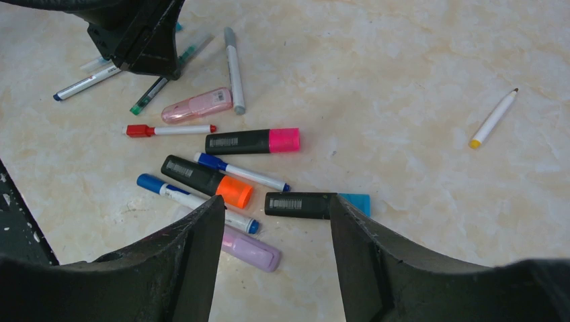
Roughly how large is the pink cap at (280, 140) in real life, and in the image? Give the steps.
Real size ≈ 3.2 cm
Endpoints: (269, 141), (299, 139)
Size in the image = √((299 - 269)² + (141 - 139)²) = 30 px
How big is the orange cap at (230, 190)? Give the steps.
Real size ≈ 3.5 cm
Endpoints: (218, 185), (249, 199)
Size in the image = √((249 - 218)² + (199 - 185)²) = 34 px
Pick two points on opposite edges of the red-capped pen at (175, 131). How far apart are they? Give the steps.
Real size ≈ 10.9 cm
Endpoints: (123, 131), (215, 131)
Size in the image = 215 - 123 = 92 px
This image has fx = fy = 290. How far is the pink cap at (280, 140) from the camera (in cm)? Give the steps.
Depth = focal length · real size / size in the image = 290 · 3.2 / 30 = 30.9 cm
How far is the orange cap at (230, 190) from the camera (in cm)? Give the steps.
Depth = focal length · real size / size in the image = 290 · 3.5 / 34 = 29.9 cm
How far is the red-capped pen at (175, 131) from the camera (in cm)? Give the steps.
Depth = focal length · real size / size in the image = 290 · 10.9 / 92 = 34.4 cm
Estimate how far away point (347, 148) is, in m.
0.319
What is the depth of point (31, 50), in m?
0.402
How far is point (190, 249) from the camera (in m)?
0.091
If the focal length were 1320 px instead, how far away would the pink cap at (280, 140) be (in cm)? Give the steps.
Depth = focal length · real size / size in the image = 1320 · 3.2 / 30 = 140.8 cm
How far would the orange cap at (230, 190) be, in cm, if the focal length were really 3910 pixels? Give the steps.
Depth = focal length · real size / size in the image = 3910 · 3.5 / 34 = 402.5 cm
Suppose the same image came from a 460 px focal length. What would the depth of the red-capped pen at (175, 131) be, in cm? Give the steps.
Depth = focal length · real size / size in the image = 460 · 10.9 / 92 = 54.5 cm
